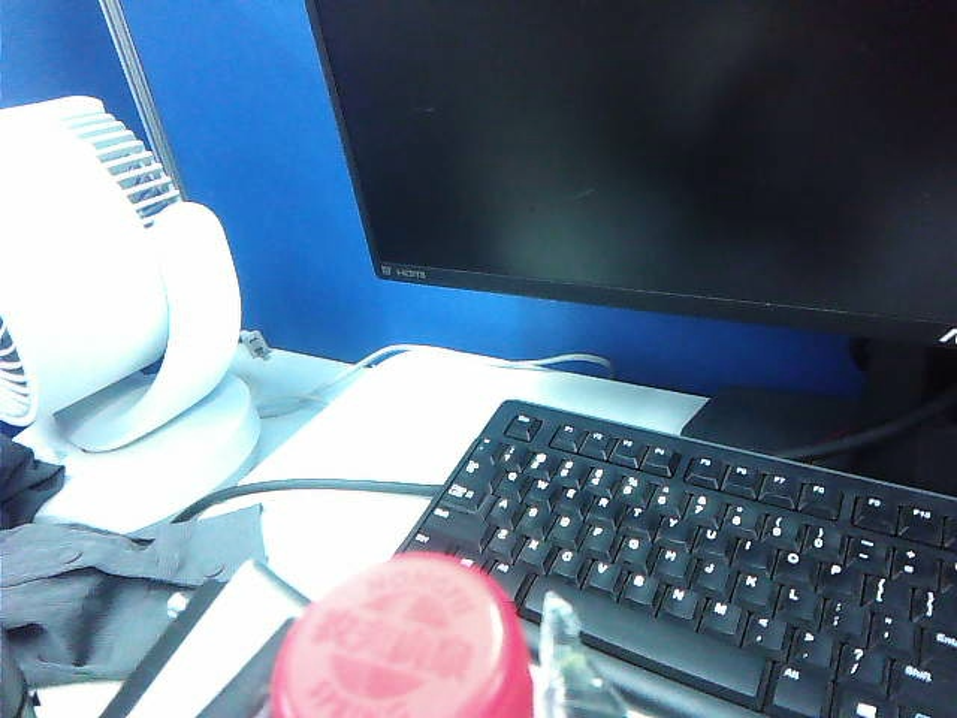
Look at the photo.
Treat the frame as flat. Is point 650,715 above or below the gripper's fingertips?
below

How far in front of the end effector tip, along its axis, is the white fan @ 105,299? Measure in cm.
32.4

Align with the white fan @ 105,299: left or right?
left

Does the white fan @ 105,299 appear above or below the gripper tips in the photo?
above

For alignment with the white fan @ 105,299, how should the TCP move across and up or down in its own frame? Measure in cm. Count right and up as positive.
-24.2, -11.6

